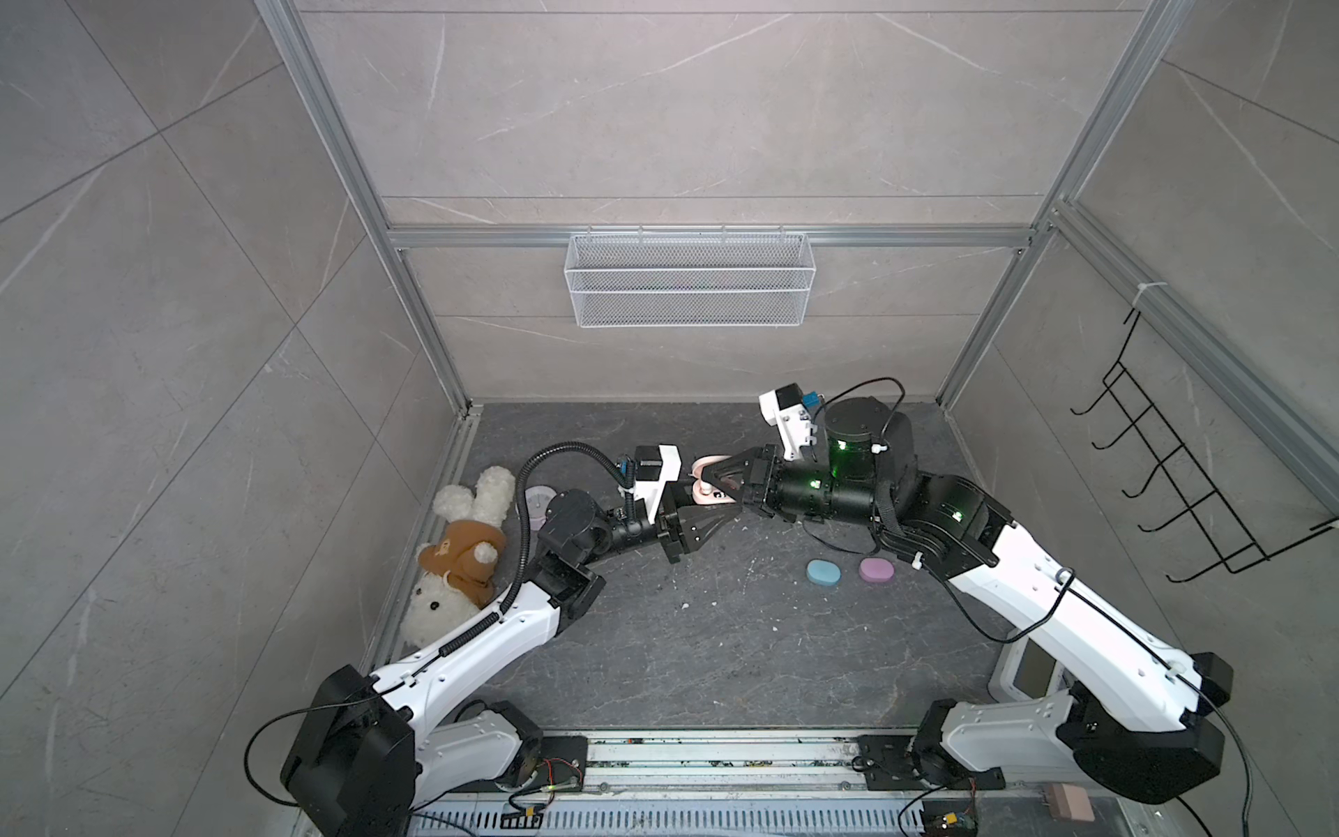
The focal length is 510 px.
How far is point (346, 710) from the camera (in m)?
0.442
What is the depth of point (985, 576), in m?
0.418
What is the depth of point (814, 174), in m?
0.871
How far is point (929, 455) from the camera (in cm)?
113.6
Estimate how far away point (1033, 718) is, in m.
0.527
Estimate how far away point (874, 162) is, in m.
0.852
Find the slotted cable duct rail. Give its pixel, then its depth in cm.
(727, 784), 74.1 cm
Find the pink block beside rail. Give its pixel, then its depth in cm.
(1065, 801), 70.1 cm
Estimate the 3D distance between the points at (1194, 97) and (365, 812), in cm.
122.0
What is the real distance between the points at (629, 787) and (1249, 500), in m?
0.887
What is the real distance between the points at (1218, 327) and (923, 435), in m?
0.560
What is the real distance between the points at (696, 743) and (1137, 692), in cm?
57.9
